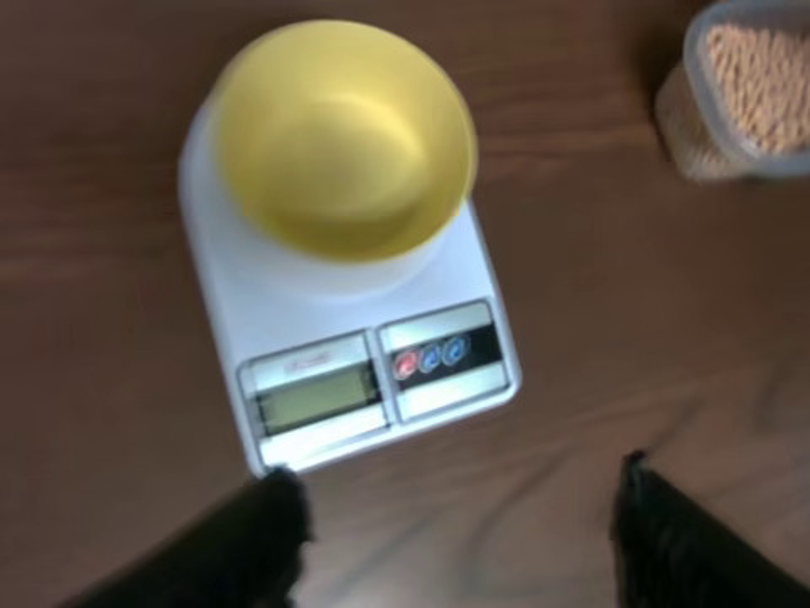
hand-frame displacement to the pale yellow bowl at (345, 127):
6.2cm left; 2.9cm up; 23.0cm forward.
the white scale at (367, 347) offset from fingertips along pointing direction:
18.6cm.
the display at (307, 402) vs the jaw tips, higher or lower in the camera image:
Higher.
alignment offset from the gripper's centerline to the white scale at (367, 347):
5.2cm left; 7.9cm down.
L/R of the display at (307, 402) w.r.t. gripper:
Left.
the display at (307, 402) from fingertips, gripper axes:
8.1cm left; 10.0cm down; 16.3cm forward.
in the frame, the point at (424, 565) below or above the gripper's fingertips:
Below.
